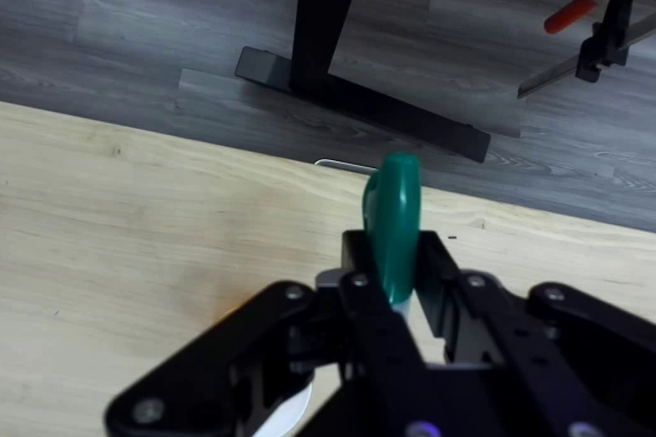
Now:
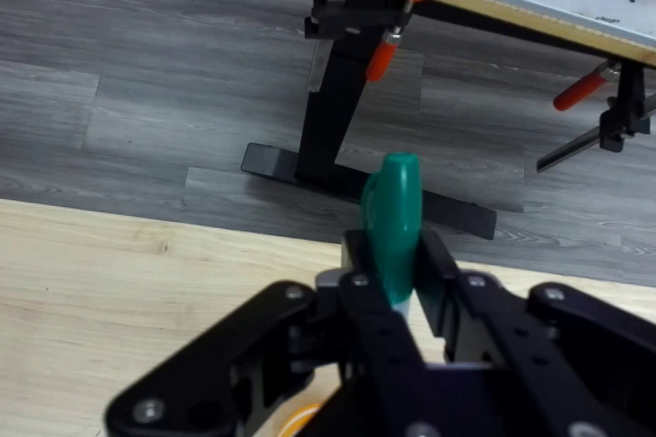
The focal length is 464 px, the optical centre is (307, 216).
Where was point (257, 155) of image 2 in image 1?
[252, 61]
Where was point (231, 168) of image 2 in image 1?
[226, 72]
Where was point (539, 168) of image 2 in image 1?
[521, 93]
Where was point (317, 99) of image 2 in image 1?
[307, 6]
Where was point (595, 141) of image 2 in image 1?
[573, 70]
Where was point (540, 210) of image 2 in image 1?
[537, 137]
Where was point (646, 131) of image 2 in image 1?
[622, 63]
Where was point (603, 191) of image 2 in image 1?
[605, 120]
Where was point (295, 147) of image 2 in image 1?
[289, 54]
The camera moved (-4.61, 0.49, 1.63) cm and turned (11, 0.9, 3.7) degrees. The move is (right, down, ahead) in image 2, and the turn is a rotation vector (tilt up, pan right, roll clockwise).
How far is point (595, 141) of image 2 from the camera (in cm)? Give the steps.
Match in image 1: (573, 70)
Lens distortion: small
Corrected for the turn = (573, 70) rotated by (-11, -0.9, -3.7) degrees = (546, 149)
Parallax in x = 546 - 595 = -49 px
Pixels from centre = 546 - 307 = 239 px
Depth = (focal length · move right - pixels from centre · move ahead) / parallax = (464 · (-4.61) - 239 · 1.63) / (-49) = (-2139.04 - 389.57) / (-49) = -2528.61 / (-49) = 51.6 cm
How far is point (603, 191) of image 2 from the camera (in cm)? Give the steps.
Match in image 1: (605, 120)
Lens distortion: small
Corrected for the turn = (605, 120) rotated by (-11, -0.9, -3.7) degrees = (584, 193)
Parallax in x = 584 - 603 = -19 px
Pixels from centre = 584 - 307 = 277 px
Depth = (focal length · move right - pixels from centre · move ahead) / parallax = (464 · (-4.61) - 277 · 1.63) / (-19) = (-2139.04 - 451.51) / (-19) = -2590.55 / (-19) = 136.3 cm
